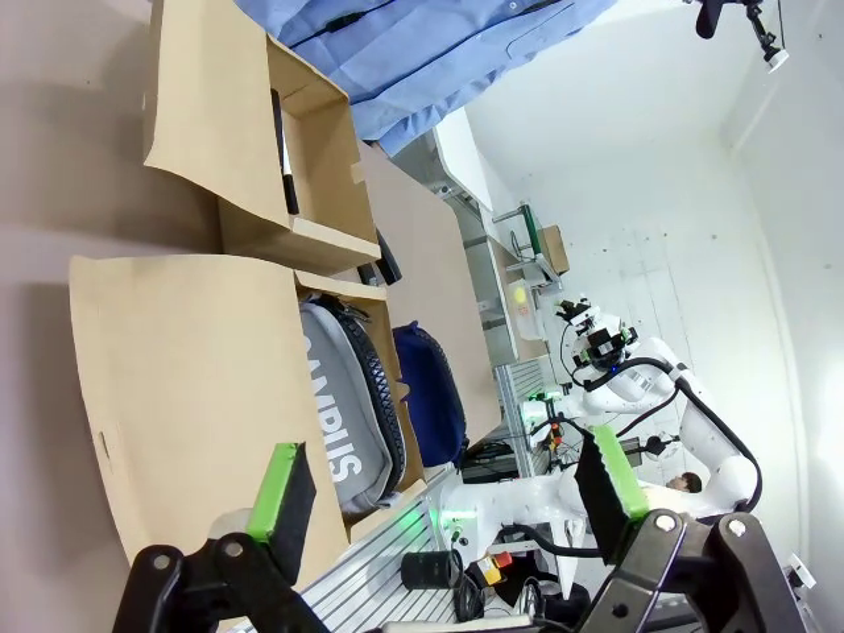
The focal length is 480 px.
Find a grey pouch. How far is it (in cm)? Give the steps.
Pixel: (361, 429)
Opposite edges: (327, 296), (379, 505)
Span in pixels = sqrt((379 - 327)**2 + (505 - 296)**2) = 215 px
Real span ~ 20.9 cm
Depth = focal length * real span / span in pixels = 480 * 20.9 / 215 = 46.7 cm
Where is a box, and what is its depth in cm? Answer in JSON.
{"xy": [209, 128], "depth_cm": 28.5}
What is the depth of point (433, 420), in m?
0.70
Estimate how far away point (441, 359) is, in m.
0.68
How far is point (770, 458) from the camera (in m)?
2.63
